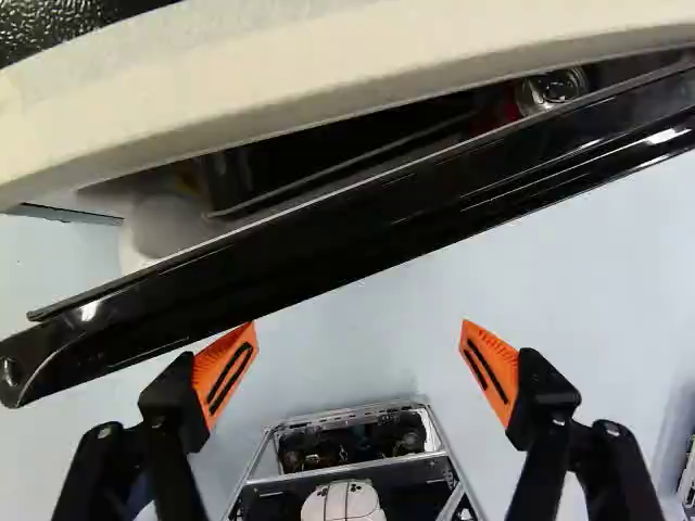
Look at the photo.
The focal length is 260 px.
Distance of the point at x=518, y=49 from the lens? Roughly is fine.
Roughly 11 cm
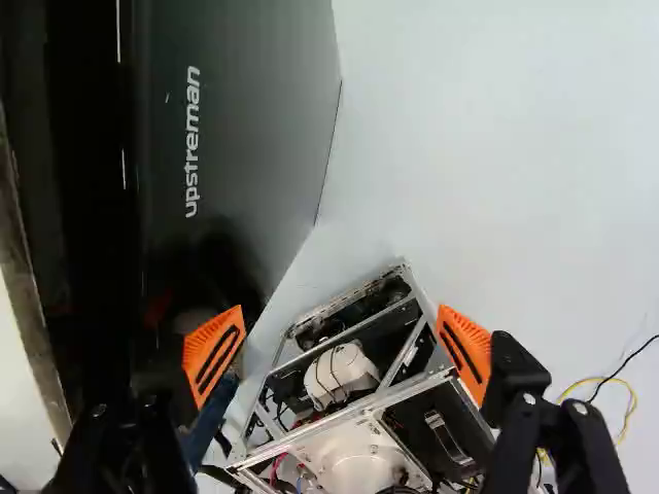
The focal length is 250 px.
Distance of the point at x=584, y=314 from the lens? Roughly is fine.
Roughly 98 cm
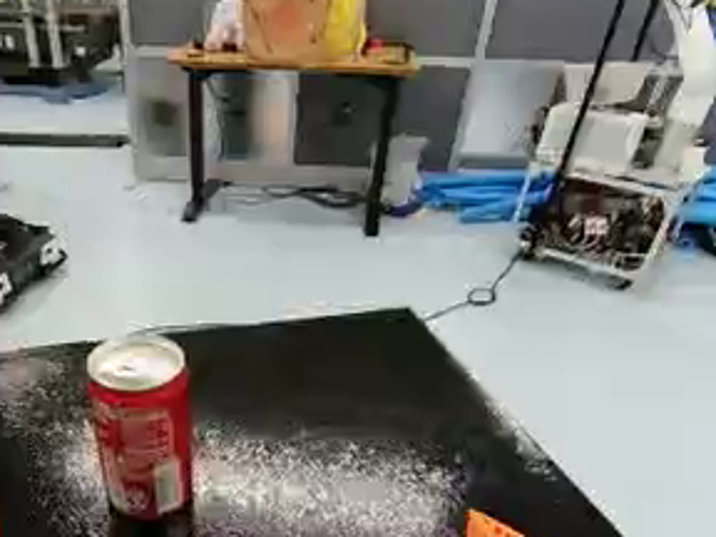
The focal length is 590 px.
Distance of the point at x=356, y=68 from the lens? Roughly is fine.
Roughly 261 cm
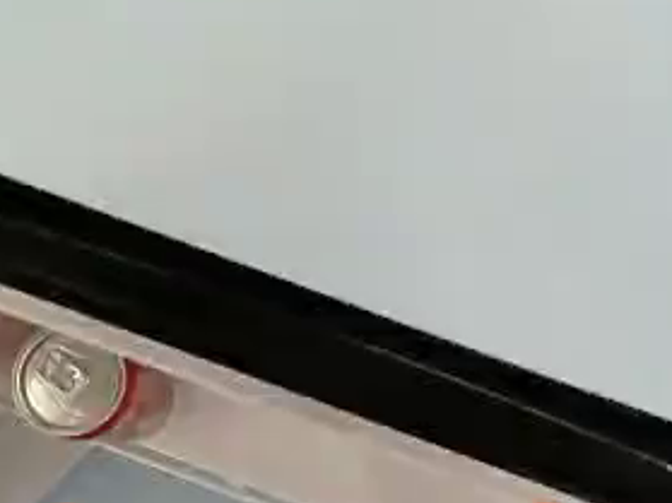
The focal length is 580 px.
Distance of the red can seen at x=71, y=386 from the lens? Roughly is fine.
Roughly 26 cm
